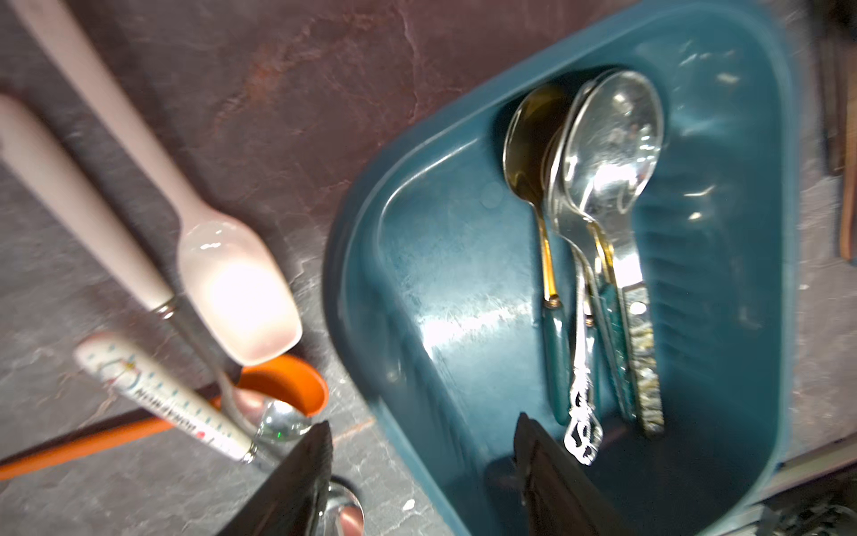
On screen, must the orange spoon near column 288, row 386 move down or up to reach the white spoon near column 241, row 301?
Up.
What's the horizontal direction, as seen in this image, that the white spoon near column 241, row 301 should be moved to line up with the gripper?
Right.
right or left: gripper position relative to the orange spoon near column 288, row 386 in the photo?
Right.
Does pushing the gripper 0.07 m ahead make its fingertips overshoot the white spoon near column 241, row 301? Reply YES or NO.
YES.
